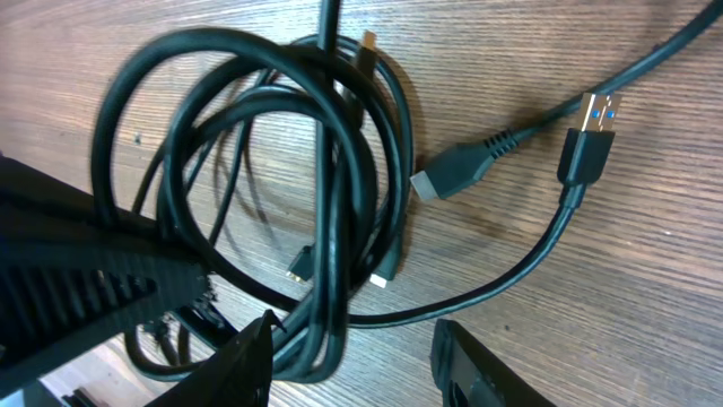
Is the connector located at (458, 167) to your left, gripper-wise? Nope
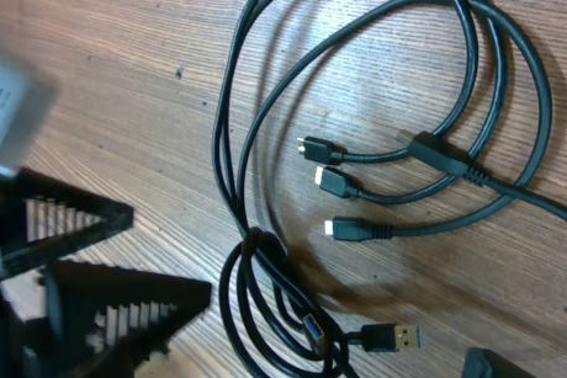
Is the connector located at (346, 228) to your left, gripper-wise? Nope
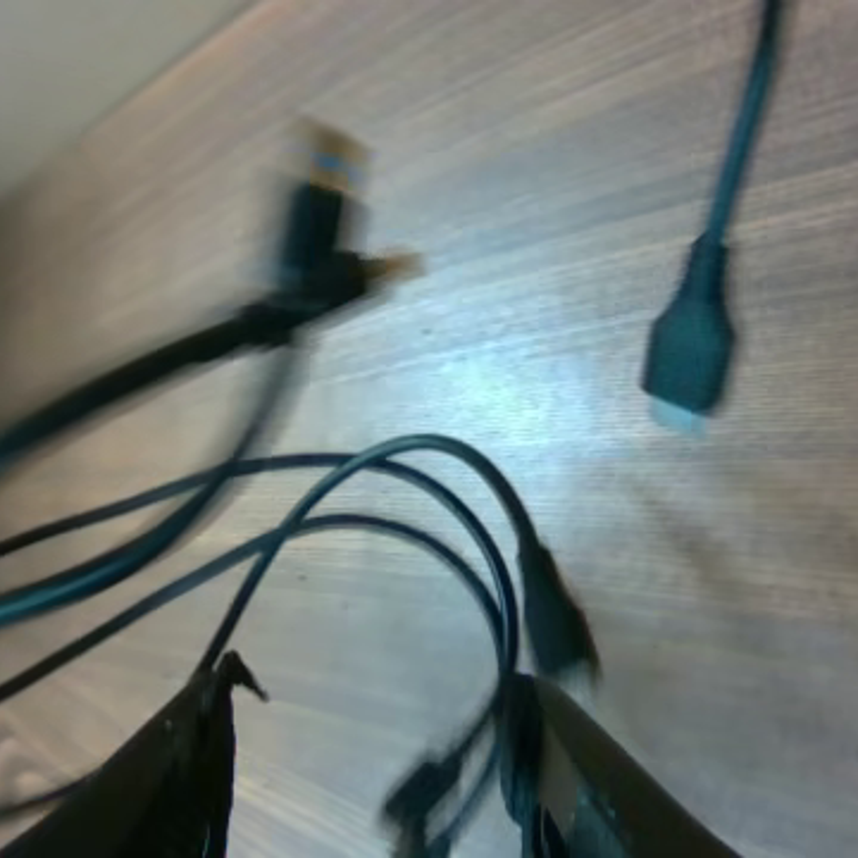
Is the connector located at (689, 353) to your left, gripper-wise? Nope
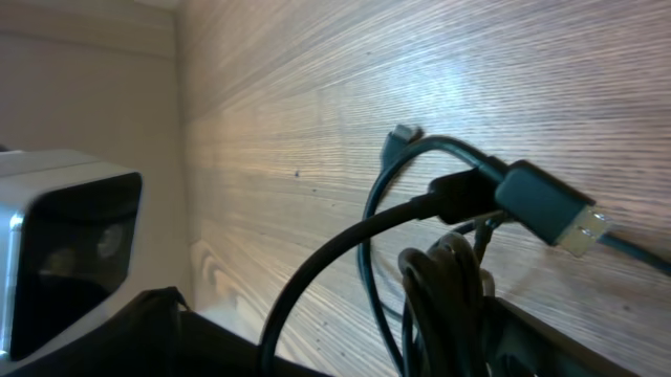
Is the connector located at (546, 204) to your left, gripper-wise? Nope
